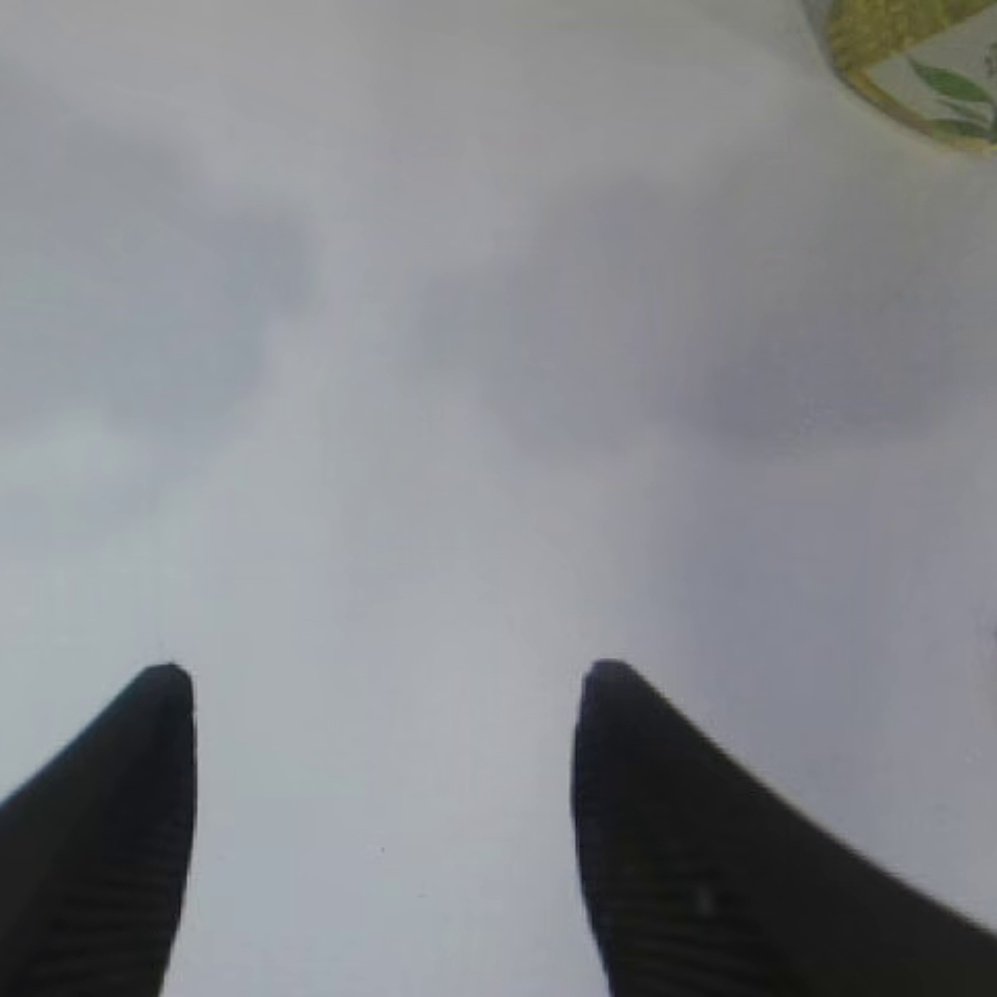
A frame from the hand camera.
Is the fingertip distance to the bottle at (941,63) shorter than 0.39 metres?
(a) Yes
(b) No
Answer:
a
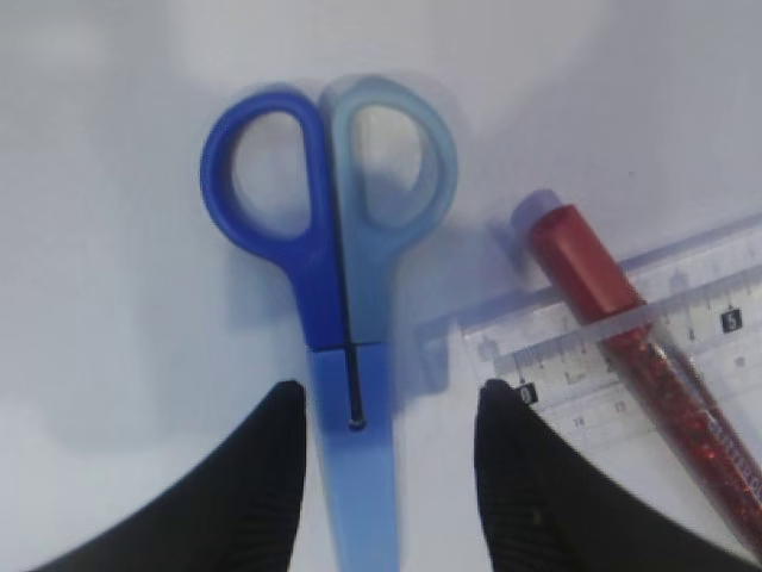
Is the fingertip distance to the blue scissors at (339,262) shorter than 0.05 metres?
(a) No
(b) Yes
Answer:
b
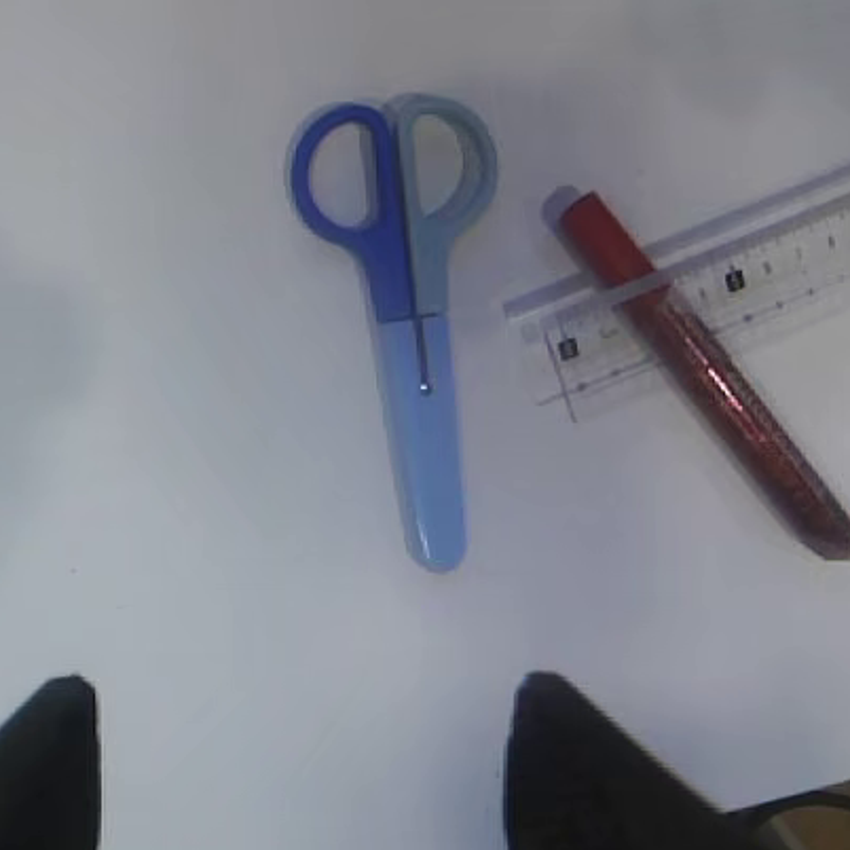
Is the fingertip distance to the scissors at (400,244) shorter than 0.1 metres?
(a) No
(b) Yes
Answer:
a
